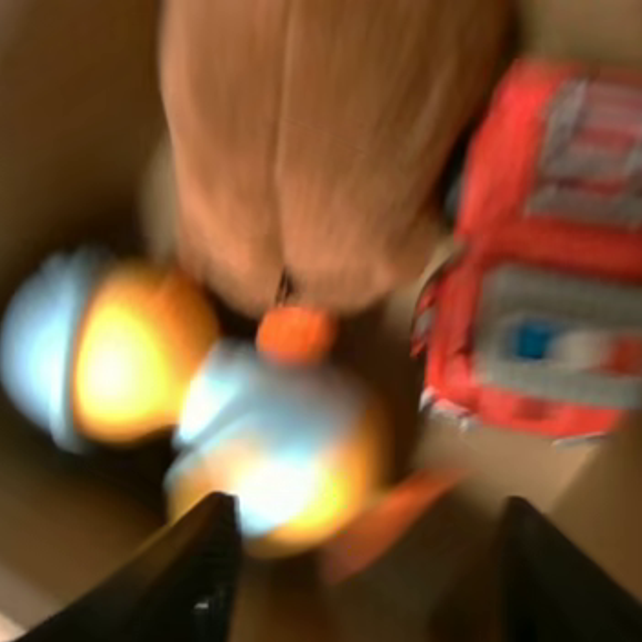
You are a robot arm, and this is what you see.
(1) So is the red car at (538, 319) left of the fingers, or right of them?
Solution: Right.
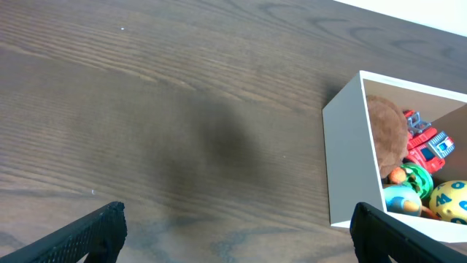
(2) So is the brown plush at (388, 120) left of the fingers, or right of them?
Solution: Right.
